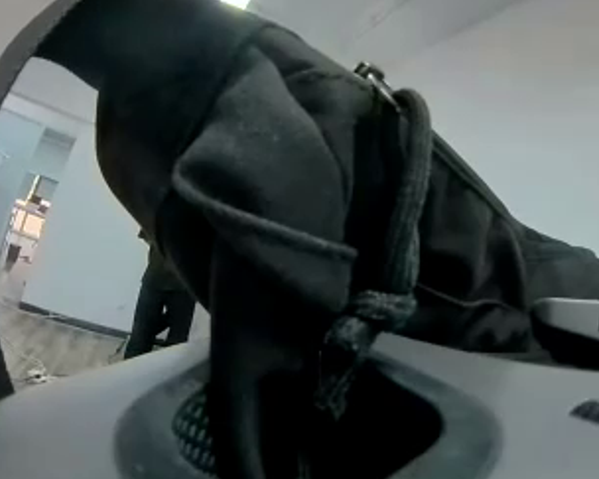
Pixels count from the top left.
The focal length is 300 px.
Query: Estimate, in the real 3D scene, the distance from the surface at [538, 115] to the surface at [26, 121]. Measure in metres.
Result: 6.10 metres
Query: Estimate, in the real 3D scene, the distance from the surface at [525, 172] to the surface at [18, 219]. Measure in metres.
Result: 6.26 metres
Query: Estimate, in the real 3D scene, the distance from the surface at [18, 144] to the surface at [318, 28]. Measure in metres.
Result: 4.81 metres
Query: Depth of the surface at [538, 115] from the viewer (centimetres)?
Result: 116 centimetres
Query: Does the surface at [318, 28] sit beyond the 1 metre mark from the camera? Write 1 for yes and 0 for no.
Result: 1
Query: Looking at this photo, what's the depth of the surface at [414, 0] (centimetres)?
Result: 151 centimetres
